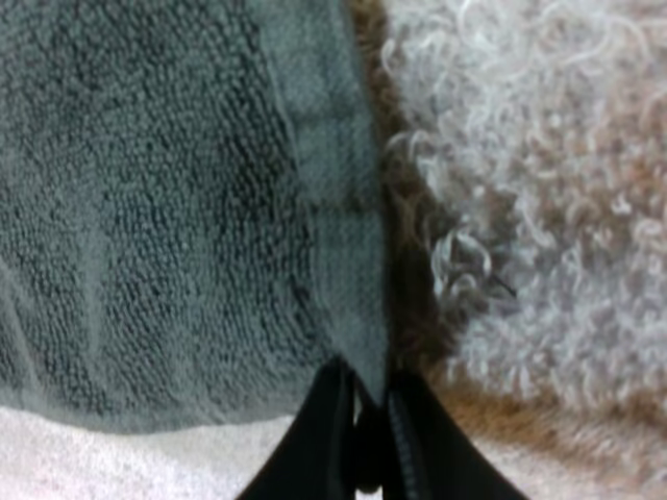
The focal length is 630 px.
> How far away from the viewer does the point at (437, 352) sit?
[a] 70 mm
[b] 109 mm
[b] 109 mm
> The point at (71, 144) — depth?
[a] 136 mm
[b] 347 mm
[c] 218 mm
[a] 136 mm
> What's the range from the camera to the point at (109, 168)?
[a] 133 mm
[b] 255 mm
[a] 133 mm
> Estimate how far the point at (424, 357) lies from the point at (71, 144) in the physical scene.
[a] 140 mm
[b] 87 mm
[b] 87 mm
